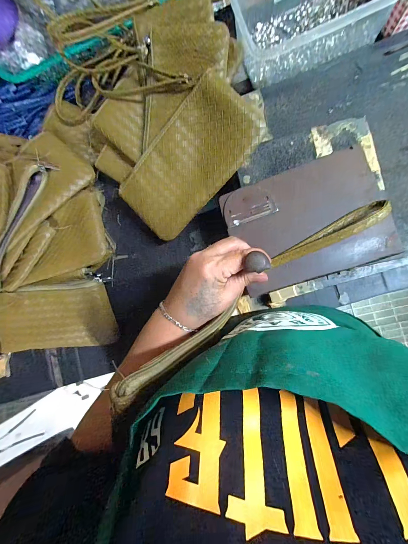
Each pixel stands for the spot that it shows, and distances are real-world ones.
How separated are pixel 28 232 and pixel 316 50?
1.634 ft

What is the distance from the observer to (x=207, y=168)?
1.128ft

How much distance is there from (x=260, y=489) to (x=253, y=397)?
0.046m

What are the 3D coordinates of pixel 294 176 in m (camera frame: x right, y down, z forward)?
(0.108, -0.115, 0.309)

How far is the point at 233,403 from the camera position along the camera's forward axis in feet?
0.540

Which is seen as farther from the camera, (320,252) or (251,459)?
(320,252)

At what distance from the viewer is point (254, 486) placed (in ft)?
0.451

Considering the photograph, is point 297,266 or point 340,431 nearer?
point 340,431

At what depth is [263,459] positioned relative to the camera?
0.481 ft

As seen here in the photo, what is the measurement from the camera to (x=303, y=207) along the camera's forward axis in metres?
0.305

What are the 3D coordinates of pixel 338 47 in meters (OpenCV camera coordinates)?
(0.194, -0.324, 0.370)

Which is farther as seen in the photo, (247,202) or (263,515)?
(247,202)

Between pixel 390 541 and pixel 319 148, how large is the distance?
1.159 feet

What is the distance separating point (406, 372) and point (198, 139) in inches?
12.92

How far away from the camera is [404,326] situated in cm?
102.1

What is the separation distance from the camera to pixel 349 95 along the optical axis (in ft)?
1.170

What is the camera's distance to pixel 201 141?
0.340 meters

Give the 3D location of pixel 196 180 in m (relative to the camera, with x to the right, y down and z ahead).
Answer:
(-0.011, -0.125, 0.351)

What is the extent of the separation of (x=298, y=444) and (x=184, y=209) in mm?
296

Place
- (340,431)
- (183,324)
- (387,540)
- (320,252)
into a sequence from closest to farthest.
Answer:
(387,540)
(340,431)
(183,324)
(320,252)

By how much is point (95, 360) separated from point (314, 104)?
51.5 cm

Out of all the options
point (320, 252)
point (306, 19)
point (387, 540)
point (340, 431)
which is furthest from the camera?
point (306, 19)

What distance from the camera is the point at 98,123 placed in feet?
1.249
